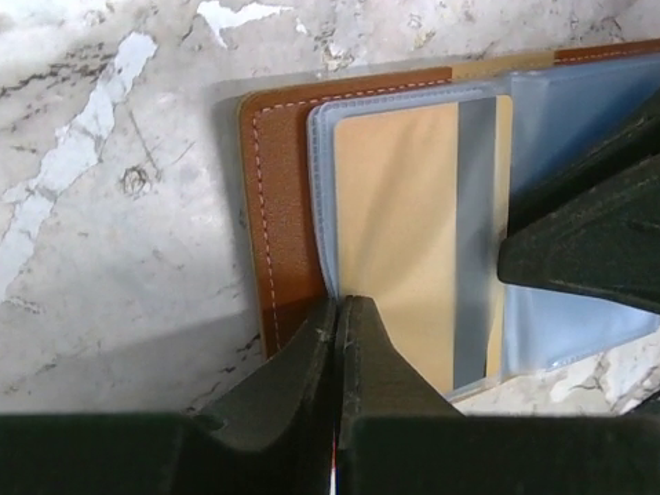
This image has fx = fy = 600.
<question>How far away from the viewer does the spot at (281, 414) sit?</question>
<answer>0.077 meters</answer>
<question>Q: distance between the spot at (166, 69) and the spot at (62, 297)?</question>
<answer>0.051 meters</answer>
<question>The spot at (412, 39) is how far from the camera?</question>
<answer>0.149 meters</answer>
